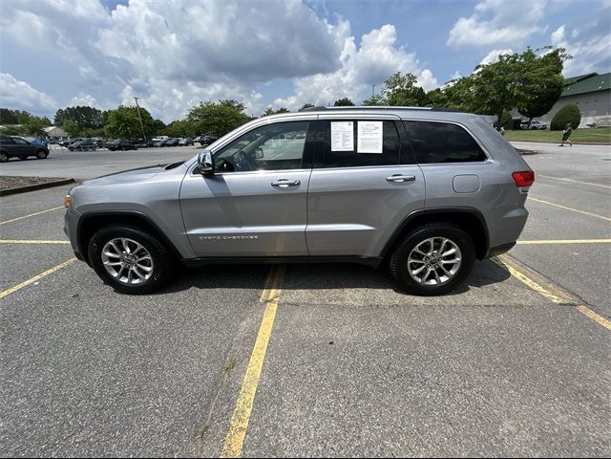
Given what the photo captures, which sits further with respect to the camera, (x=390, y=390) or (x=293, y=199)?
(x=293, y=199)

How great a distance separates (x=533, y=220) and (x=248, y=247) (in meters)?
5.49

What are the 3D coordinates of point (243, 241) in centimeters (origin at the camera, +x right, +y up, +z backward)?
(-60, -12, -315)

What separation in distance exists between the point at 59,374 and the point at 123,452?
38.8 inches

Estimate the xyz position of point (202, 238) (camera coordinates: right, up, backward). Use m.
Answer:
(-1.01, -0.09, -3.16)

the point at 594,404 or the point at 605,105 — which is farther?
the point at 605,105

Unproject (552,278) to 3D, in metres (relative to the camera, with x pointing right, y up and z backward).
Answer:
(2.81, -0.56, -3.66)

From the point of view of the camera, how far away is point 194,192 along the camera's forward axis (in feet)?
9.93

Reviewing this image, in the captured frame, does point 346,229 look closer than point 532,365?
No

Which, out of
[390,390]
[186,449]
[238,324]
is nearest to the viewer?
[186,449]

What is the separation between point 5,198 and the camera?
8750mm

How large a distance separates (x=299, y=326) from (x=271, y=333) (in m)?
0.25

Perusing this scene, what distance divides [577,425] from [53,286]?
4.77 metres

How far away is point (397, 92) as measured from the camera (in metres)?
33.5

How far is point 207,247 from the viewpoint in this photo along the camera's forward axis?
3203mm

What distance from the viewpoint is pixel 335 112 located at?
10.3ft

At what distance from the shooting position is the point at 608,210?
6.47 meters

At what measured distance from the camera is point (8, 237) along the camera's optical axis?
534cm

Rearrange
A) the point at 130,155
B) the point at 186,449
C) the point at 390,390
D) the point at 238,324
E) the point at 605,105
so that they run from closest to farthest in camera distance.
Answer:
1. the point at 186,449
2. the point at 390,390
3. the point at 238,324
4. the point at 130,155
5. the point at 605,105

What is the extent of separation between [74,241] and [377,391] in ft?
10.5

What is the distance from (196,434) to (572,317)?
3.24 metres

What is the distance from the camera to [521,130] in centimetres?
5438

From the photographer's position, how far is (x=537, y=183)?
9.70m
